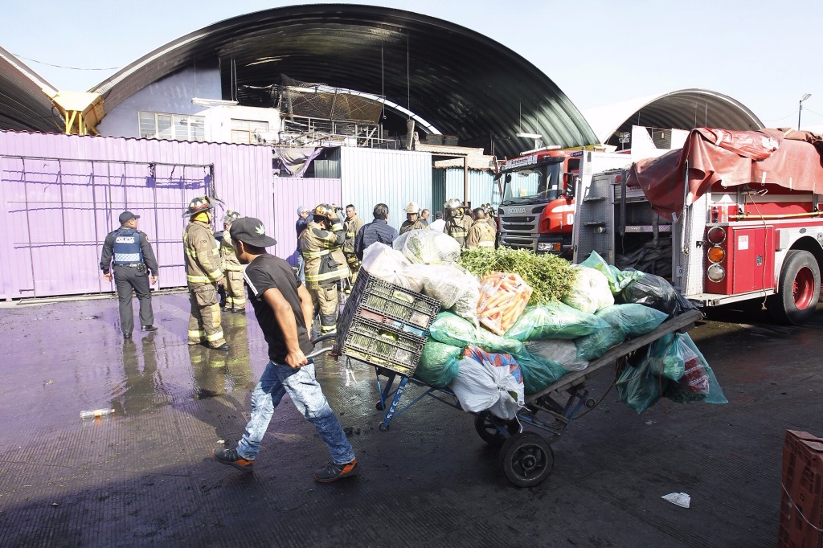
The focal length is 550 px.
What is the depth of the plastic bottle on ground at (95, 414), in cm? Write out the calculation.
Opposite edges: (79, 415), (114, 411)
Physical size ≈ 32.0 cm
Apparent size = √((114 - 79)² + (415 - 411)²) = 35 px
Depth = focal length · physical size / apparent size = 550 · 32.0 / 35 = 502.9 cm
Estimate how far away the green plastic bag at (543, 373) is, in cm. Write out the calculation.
Opposite edges: (522, 346), (537, 392)
Physical size ≈ 30.9 cm
Apparent size = √((537 - 522)² + (392 - 346)²) = 48 px
Depth = focal length · physical size / apparent size = 550 · 30.9 / 48 = 354.1 cm
